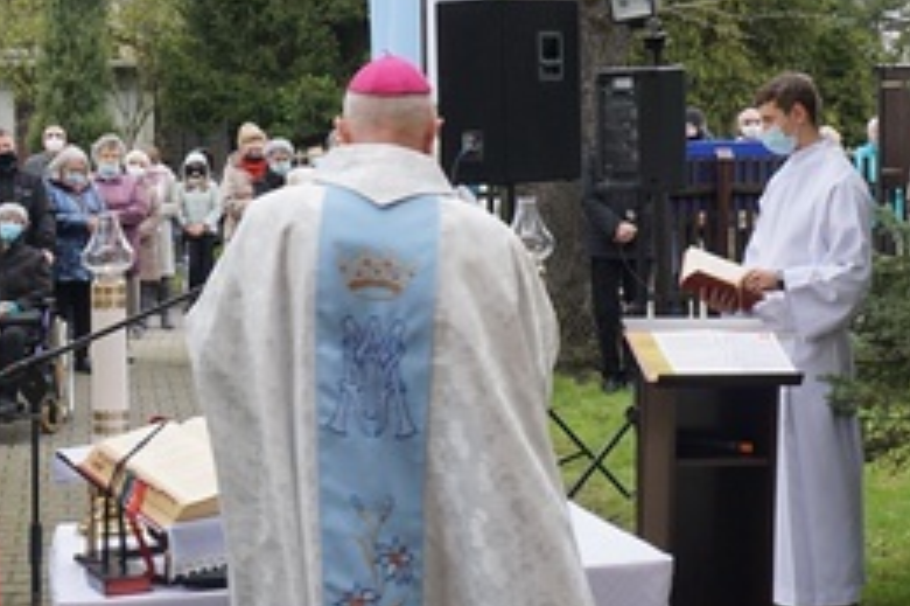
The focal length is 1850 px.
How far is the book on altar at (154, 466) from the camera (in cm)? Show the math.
Endpoints: (73, 467), (208, 434)
True span ≈ 33.6 cm
Span in pixels = √((208 - 73)² + (467 - 434)²) = 139 px
Distance from the camera = focal length · true span / span in pixels = 1850 · 33.6 / 139 = 447.2 cm
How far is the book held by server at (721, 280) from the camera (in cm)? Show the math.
Endpoints: (681, 269), (753, 301)
True span ≈ 31.6 cm
Span in pixels = √((753 - 681)² + (301 - 269)²) = 79 px
Distance from the camera = focal length · true span / span in pixels = 1850 · 31.6 / 79 = 740.0 cm
